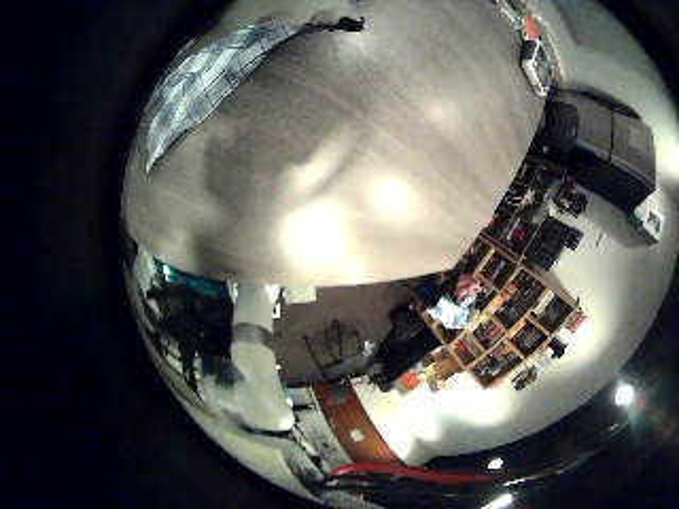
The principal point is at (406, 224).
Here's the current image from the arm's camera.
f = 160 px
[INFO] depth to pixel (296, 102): 13 cm.
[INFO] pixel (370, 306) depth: 166 cm.
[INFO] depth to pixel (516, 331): 129 cm.
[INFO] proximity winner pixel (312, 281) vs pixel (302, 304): Pixel (312, 281).
